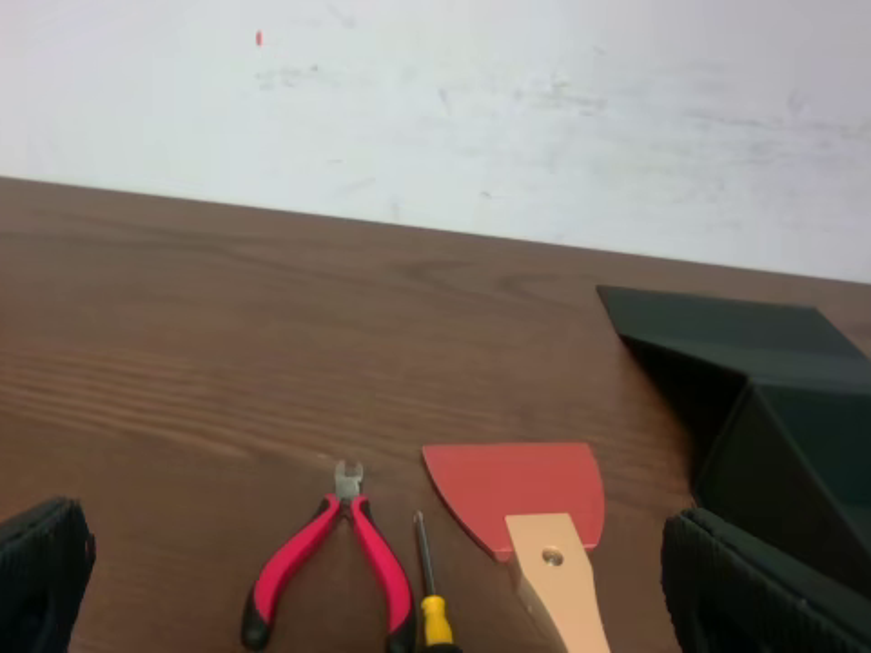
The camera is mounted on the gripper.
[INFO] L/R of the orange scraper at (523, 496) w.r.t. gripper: Right
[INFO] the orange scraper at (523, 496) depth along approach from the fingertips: 165 millimeters
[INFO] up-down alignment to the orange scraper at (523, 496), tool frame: Down: 140 millimeters
